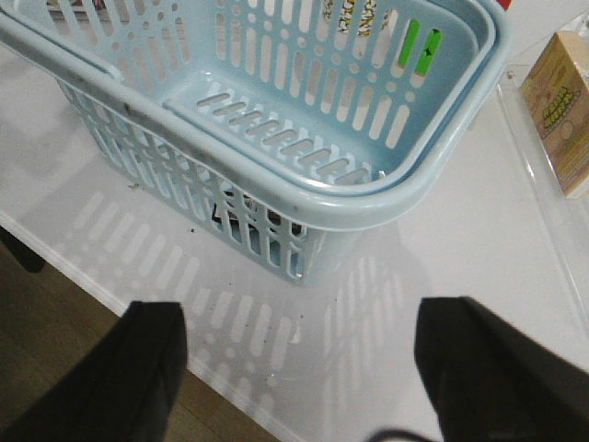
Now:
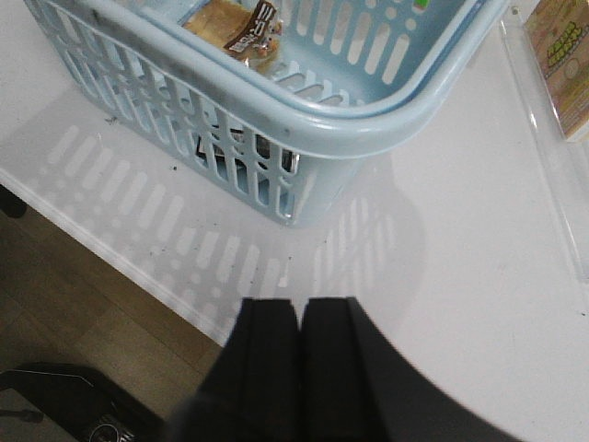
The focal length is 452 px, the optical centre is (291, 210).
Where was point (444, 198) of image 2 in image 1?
[450, 255]
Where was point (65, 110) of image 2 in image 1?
[91, 177]
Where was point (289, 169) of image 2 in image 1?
[298, 233]
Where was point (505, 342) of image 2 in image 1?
hidden
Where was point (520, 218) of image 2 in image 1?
[525, 275]
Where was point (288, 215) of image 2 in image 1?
[299, 275]
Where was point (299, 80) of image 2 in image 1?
[308, 145]
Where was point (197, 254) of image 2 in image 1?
[212, 314]
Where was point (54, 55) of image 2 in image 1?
[82, 127]
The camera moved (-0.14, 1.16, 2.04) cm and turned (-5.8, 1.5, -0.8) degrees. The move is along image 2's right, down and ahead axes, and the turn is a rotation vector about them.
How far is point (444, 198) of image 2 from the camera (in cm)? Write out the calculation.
Same point in image 1: (450, 255)
Lens distortion: small
Corrected for the turn = (450, 255) rotated by (5.8, -1.5, 0.8) degrees = (436, 211)
Shift in y = 211 − 198 = 13 px
Pixels from centre = 211 − 210 = 1 px
Depth = (focal length × move down − pixels from centre × move ahead) / shift = (452 × 1.16 − 1 × 2.04) / 13 = (524.32 − 2.04) / 13 = 522.28 / 13 = 40.2 cm
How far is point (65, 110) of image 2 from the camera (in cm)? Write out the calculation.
Same point in image 1: (91, 177)
Lens distortion: small
Corrected for the turn = (91, 177) rotated by (5.8, -1.5, 0.8) degrees = (75, 127)
Shift in y = 127 − 110 = 17 px
Pixels from centre = 127 − 210 = -83 px
Depth = (focal length × move down − pixels from centre × move ahead) / shift = (452 × 1.16 − (-83) × 2.04) / 17 = (524.32 − (-169.32)) / 17 = 693.64 / 17 = 40.8 cm
